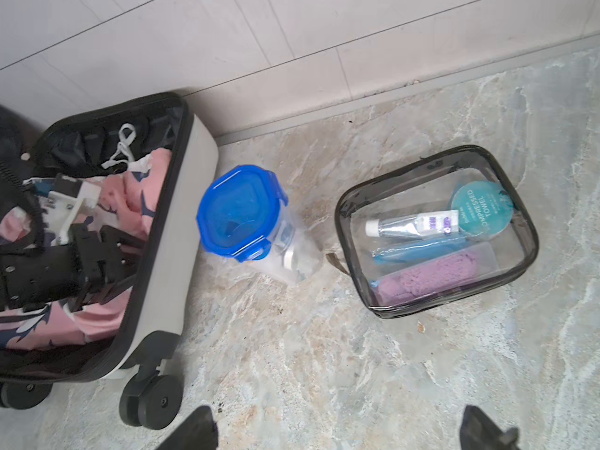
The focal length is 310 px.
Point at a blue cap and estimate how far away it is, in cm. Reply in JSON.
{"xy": [239, 209], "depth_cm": 29.5}
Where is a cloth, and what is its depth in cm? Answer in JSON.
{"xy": [46, 327], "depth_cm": 42.1}
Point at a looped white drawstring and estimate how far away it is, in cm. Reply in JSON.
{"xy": [124, 137], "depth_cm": 49.0}
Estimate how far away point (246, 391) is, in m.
0.39
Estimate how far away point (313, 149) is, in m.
0.47
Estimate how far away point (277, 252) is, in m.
0.32
